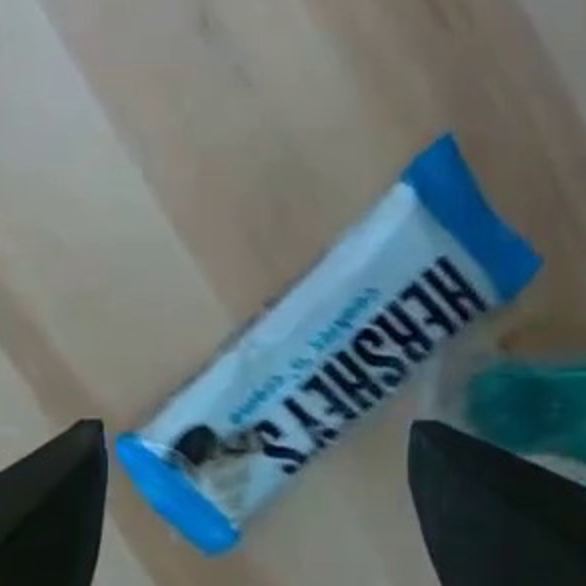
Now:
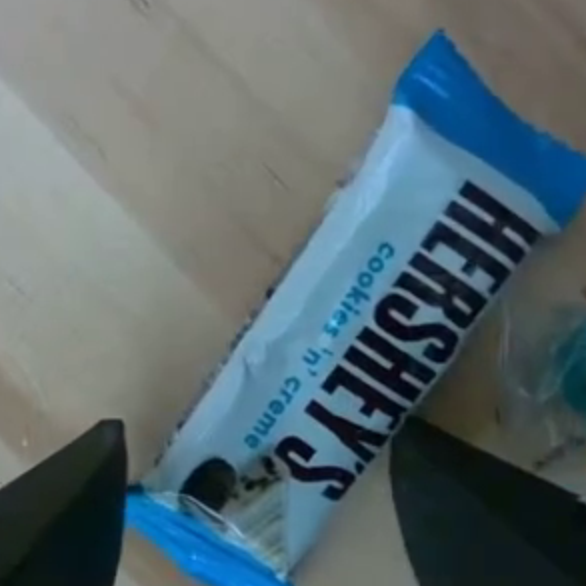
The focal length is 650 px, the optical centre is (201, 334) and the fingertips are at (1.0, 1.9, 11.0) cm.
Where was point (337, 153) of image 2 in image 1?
[346, 197]
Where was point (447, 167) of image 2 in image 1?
[431, 242]
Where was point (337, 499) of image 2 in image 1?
[291, 473]
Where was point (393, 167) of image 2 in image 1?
[391, 234]
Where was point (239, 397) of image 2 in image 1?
[232, 381]
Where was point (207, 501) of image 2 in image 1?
[191, 458]
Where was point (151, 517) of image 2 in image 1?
[139, 461]
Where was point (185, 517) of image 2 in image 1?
[169, 467]
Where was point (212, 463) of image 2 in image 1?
[200, 430]
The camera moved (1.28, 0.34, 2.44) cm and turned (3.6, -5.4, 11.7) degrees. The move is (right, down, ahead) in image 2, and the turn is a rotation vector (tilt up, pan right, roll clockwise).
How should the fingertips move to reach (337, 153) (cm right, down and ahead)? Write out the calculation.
Same point in image 1: (346, 197)
Lens distortion: small
Without the rotation = (346, 197) rotated by (-3.6, 5.4, -11.7) degrees = (382, 203)
Shift in y = 203 - 153 = 50 px
Pixels from centre = 203 - 334 = -131 px
Depth = (focal length · move down - pixels from centre · move ahead) / shift = (650 · 0.34 - (-131) · 2.44) / 50 = (221 - (-319.64)) / 50 = 540.64 / 50 = 10.8 cm
Right of the camera = (x - centre x) · depth / focal length = (337 - 201) · 10.8 / 650 = 2.3 cm
Down from the camera = (y - centre y) · depth / focal length = (153 - 334) · 10.8 / 650 = -3.0 cm
From the fingertips = (right, down, depth) - fingertips = (2.3, -3.0, 10.8) - (1.0, 1.9, 11.0) = (1.3, -4.9, -0.2) cm
Between the fingers? no
